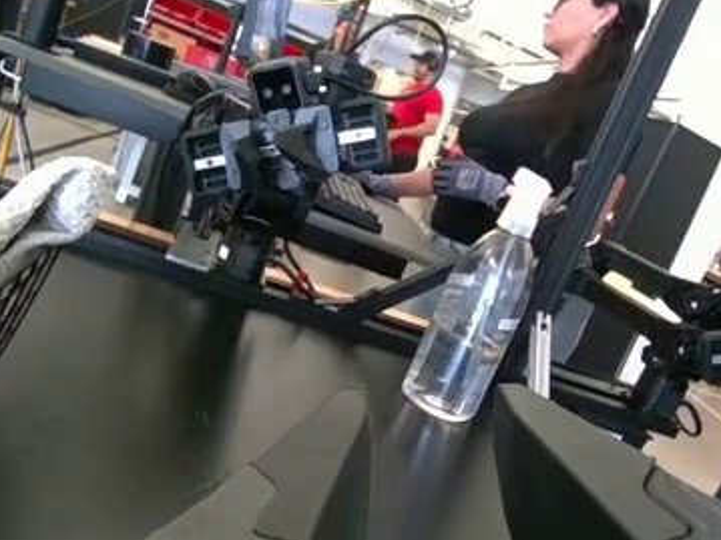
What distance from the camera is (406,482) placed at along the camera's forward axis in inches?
19.74

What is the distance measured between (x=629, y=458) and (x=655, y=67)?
2.548 feet

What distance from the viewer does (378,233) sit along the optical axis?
1.168 m

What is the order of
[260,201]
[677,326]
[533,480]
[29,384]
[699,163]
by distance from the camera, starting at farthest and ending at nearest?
[699,163] > [677,326] > [260,201] > [29,384] > [533,480]

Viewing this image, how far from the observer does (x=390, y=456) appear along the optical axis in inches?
20.90

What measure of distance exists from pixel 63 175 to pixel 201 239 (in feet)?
1.645

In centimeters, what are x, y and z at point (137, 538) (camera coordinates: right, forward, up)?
(-11.7, 33.9, -14.2)

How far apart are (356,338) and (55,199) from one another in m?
0.491

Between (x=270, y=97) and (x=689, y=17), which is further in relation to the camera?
(x=689, y=17)

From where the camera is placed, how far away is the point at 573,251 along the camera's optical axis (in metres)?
0.790

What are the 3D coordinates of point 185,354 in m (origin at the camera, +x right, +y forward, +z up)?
(-0.151, 0.567, -0.074)

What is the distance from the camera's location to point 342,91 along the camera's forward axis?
0.632 metres

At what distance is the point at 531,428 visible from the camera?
0.085 metres

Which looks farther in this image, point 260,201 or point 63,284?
point 260,201

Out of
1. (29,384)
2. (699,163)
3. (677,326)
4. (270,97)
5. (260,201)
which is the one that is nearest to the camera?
(29,384)

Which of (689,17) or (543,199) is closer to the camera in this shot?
(543,199)

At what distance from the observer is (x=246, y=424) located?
0.493 metres

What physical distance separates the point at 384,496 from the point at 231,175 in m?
0.316

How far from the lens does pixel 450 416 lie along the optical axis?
2.153ft

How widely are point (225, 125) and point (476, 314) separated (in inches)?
11.70

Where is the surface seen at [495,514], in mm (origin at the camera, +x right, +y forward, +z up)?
(107, 505, -194)

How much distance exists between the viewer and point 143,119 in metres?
1.045

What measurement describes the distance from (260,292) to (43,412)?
0.367 metres
